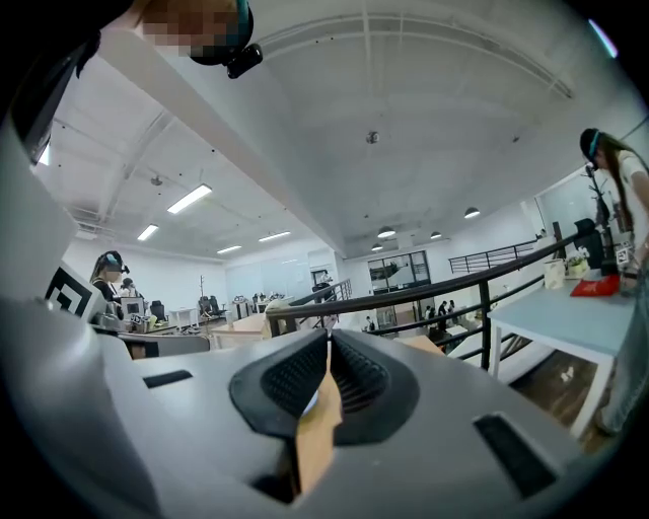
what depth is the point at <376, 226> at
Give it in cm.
Around 588.1 centimeters.
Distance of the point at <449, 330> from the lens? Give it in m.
Around 3.902 meters.
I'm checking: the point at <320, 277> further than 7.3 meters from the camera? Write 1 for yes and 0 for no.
0
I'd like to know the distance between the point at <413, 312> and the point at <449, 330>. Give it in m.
Around 2.359 meters.
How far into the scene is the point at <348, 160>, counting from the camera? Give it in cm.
Around 280.8 centimeters.
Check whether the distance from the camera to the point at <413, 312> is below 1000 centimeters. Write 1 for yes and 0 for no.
1
